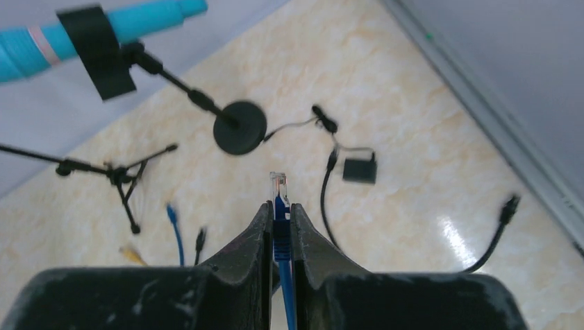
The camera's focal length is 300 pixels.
Question: Compute the depth of the point at [53, 217] in camera coordinates. [inches] Reply in plain English.
Answer: The camera sees the point at [53, 217] at a depth of 27.4 in.

Question: Roughly how far is the point at [84, 37] from the point at [289, 59] in the actual scene, in inches? Reply in plain English.
Answer: The distance separating the point at [84, 37] and the point at [289, 59] is roughly 14.3 in.

Question: Which one is deeper in the image, the point at [520, 163] or the point at [287, 114]? Reply in plain English.
Answer: Depth comparison of the point at [287, 114] and the point at [520, 163]: the farther is the point at [287, 114].

Question: Tell me the distance from the viewpoint to the point at [84, 37]. [inches] Reply in plain English.
Answer: The point at [84, 37] appears at a camera distance of 11.3 in.

